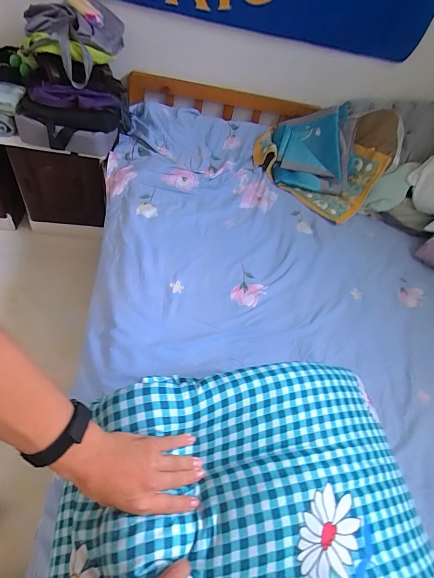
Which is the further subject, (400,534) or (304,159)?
(304,159)

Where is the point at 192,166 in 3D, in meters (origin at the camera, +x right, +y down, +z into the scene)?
(-0.096, -0.482, 1.263)

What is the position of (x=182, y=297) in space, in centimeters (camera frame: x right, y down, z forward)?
(-9.9, 2.3, 90.5)

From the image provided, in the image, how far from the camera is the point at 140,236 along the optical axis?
101.5cm

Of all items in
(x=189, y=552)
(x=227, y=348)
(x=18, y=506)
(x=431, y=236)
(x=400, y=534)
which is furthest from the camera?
(x=431, y=236)

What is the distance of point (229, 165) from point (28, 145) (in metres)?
0.767

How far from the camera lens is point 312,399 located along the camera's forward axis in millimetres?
500

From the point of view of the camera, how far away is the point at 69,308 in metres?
1.626

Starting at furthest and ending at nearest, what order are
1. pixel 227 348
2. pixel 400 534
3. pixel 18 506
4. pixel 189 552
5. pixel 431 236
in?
pixel 431 236, pixel 18 506, pixel 227 348, pixel 400 534, pixel 189 552

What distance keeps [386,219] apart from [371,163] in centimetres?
23.0

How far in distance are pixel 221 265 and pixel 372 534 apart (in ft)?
2.400

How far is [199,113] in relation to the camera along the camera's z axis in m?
1.413

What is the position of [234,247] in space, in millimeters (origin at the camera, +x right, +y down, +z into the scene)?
(58, -138, 1051)

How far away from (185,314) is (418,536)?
62.5 centimetres

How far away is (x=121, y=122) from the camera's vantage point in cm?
130.2

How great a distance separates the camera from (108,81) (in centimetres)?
125.5

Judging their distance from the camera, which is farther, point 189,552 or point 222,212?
point 222,212

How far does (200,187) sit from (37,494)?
3.772 feet

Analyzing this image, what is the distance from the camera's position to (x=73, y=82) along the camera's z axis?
3.688 feet

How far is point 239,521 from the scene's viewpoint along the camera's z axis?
0.398m

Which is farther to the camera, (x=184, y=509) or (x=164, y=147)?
(x=164, y=147)

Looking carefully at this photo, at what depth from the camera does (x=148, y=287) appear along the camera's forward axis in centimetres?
88.1

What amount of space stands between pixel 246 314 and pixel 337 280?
0.344 metres
